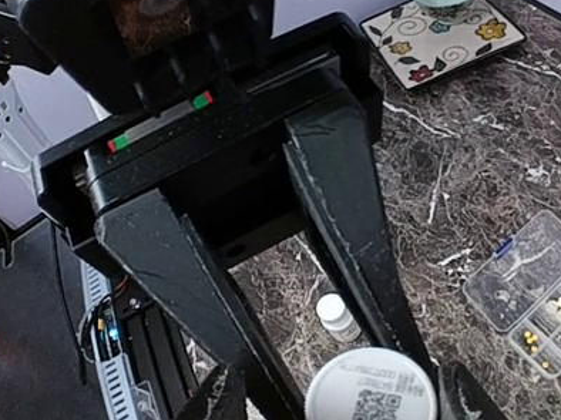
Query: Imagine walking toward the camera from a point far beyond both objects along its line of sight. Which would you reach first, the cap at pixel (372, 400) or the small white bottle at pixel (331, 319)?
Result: the small white bottle
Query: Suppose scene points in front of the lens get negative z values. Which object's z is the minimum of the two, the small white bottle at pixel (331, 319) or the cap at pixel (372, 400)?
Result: the small white bottle
